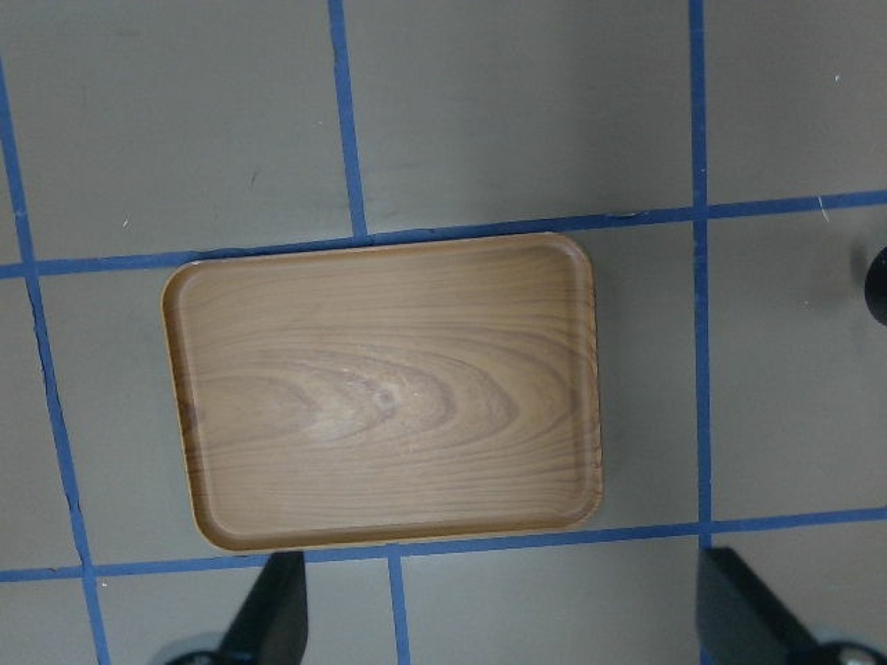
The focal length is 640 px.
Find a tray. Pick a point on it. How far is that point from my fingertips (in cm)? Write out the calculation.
Where the fingertips would meet: at (496, 564), depth ≈ 16.0 cm
Tray: at (402, 391), depth ≈ 47.5 cm
Forward = object depth - fingertip depth = 47.5 - 16.0 = 31.5 cm
Right of the fingertips ≈ -4.7 cm
Down from the fingertips ≈ -1.4 cm
Total distance = √(forward² + right² + down²) = √(31.5² + (-4.7)² + (-1.4)²) = 31.9 cm
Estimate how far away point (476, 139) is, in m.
0.447
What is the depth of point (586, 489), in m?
0.486
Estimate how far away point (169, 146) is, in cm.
44.8
